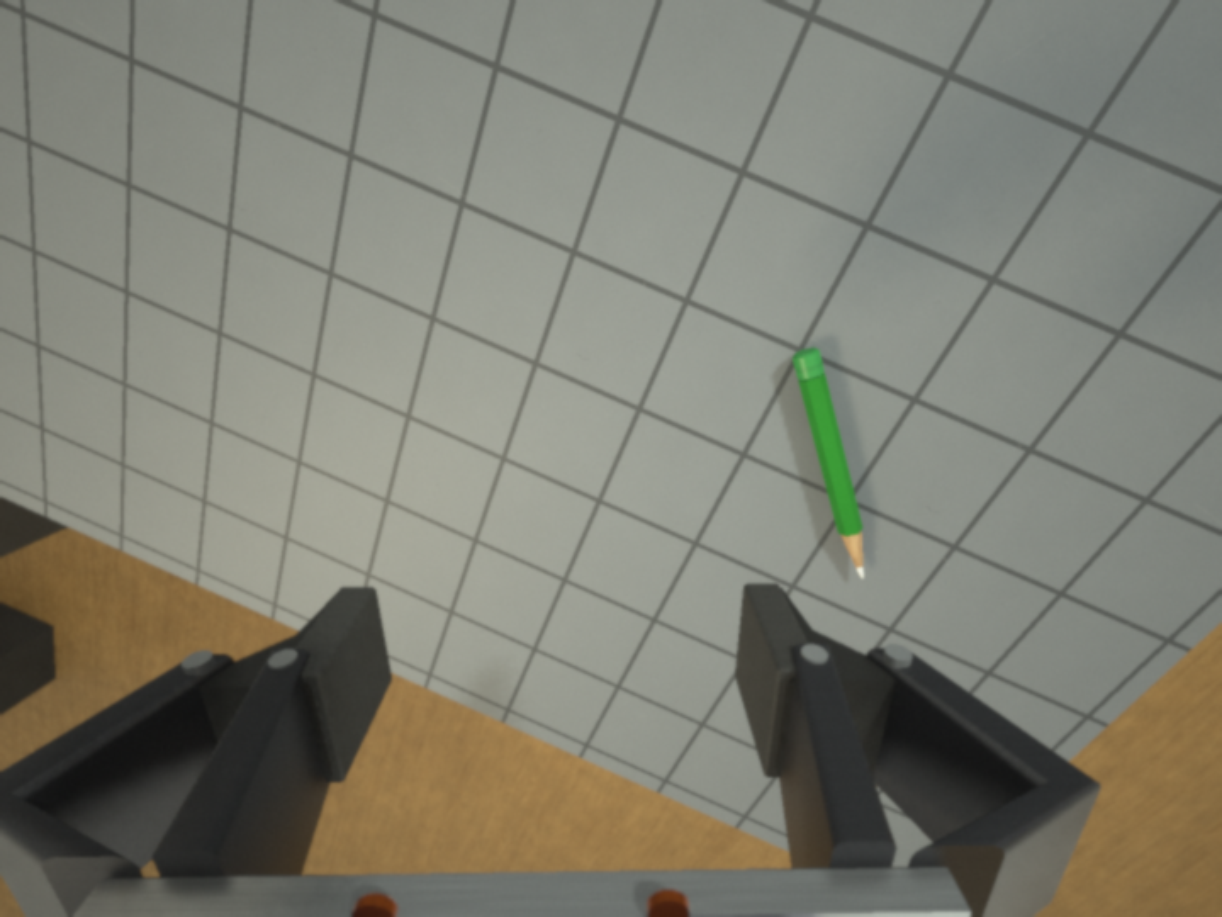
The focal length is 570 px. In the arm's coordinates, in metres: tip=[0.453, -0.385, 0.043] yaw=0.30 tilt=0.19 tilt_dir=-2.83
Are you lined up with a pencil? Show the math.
Pencil: pixel (830, 450)
Going straight down, the gripper lands at: (636, 448)
Error right in the picture: about 0.075 m
Error up in the picture: about 0.007 m
Picture right, in the arm's axes = (cos(yaw), sin(yaw)) = (cos(0.30), sin(0.30)) = (0.955, 0.296)
Picture up, in the arm's axes = (-sin(yaw), cos(yaw)) = (-0.296, 0.955)
Move = error right * picture right + error up * picture up = 0.075 * (0.955, 0.296) + 0.007 * (-0.296, 0.955) = (0.070, 0.029) m
New position = tip + move = (0.453, -0.385) + (0.070, 0.029) = (0.523, -0.356) m
Distance to move = sqrt(0.070^2 + 0.029^2) = 0.076 m
Lined up (within 0.02 m)? 0.076 >= 0.02, so no
